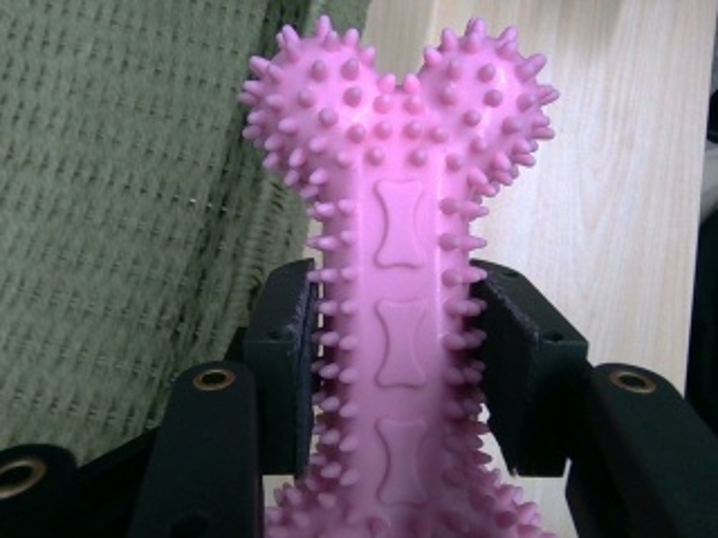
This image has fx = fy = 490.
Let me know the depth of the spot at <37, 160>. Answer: Roughly 29 cm from the viewpoint.
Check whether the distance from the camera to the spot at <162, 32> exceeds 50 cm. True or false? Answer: False.
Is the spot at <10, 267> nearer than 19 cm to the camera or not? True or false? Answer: False.
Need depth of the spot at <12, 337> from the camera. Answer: The camera is 27 cm from the spot at <12, 337>.
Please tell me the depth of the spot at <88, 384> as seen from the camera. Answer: 27 cm or so.
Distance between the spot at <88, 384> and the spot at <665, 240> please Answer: Somewhere around 35 cm.
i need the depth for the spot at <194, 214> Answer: Its depth is about 29 cm.
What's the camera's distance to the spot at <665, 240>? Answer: Roughly 31 cm.
